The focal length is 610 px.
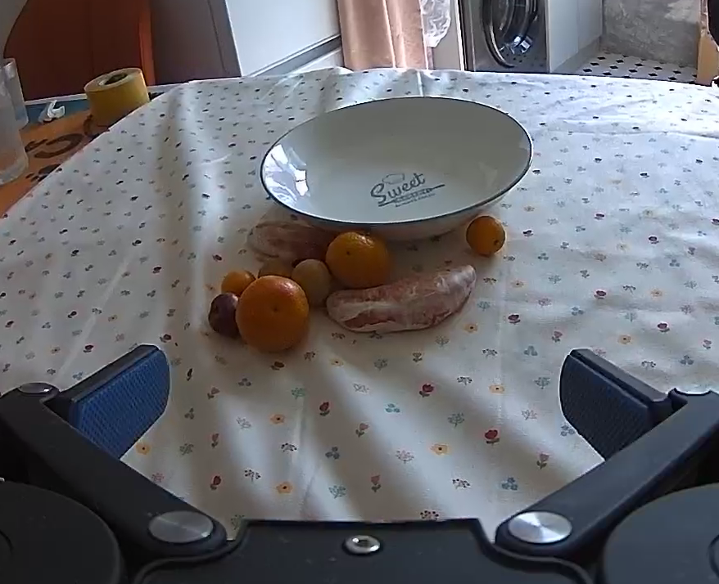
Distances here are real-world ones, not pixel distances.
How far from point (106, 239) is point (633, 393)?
1.485ft

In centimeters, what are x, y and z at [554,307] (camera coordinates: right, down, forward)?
(11.5, 1.1, 34.8)

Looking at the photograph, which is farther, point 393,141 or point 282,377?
point 393,141

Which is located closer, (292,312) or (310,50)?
(292,312)

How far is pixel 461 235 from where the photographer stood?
416 mm

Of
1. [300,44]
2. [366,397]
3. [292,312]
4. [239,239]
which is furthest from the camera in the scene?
[300,44]

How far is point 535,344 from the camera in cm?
32.8

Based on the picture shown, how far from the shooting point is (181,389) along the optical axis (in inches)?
13.27

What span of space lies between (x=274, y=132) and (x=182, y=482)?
0.40 meters

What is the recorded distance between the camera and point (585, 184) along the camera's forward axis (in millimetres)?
446

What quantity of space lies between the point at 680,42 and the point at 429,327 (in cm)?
278.4

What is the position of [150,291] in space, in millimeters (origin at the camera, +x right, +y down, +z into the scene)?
(-147, 2, 414)

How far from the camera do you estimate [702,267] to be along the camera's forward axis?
1.145 feet

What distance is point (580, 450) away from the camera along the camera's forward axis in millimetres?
269

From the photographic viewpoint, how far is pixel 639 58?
8.341ft

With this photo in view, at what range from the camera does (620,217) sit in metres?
0.40

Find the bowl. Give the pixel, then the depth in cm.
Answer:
(396,175), 48.3 cm

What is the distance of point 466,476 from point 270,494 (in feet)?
0.29
